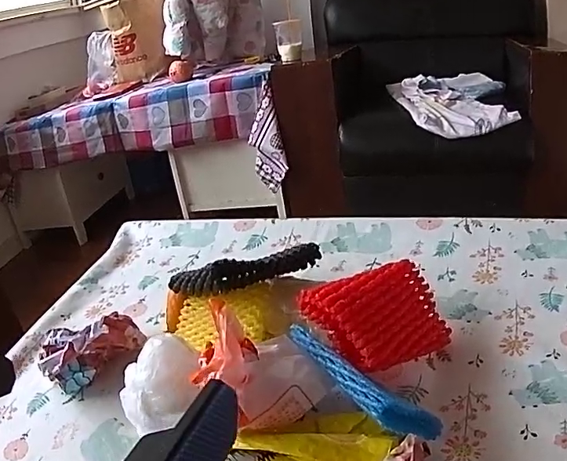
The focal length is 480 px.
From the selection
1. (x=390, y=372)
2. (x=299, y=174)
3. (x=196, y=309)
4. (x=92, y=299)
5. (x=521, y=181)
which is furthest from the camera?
(x=299, y=174)

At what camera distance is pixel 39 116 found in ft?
5.621

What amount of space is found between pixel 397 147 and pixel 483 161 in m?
0.243

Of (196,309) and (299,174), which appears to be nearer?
(196,309)

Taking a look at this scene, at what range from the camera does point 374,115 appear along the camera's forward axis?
4.452ft

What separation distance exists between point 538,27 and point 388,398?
6.033ft

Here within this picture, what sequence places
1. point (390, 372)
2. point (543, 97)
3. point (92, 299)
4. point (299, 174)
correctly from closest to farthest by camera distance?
point (390, 372), point (92, 299), point (543, 97), point (299, 174)

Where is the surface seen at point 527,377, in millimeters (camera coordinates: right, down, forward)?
(143, 89, 253)

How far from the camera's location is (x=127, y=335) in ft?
1.106

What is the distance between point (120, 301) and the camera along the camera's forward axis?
1.410 feet

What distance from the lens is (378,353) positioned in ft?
0.797

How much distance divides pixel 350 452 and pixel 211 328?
0.473ft

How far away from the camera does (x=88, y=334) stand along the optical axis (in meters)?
0.322

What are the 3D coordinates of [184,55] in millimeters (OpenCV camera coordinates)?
(-386, -630, 1673)

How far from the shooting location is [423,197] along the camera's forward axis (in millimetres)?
1348

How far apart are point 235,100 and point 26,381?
1.201 m

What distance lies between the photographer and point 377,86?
1.633m

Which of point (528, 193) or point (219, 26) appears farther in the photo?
point (219, 26)

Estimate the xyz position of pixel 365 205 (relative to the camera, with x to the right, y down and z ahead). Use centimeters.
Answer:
(24.1, -7.3, 141.1)

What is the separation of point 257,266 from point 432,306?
0.113 metres

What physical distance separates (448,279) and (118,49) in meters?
1.776

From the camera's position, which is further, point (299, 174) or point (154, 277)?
point (299, 174)

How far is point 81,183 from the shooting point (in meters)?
1.867
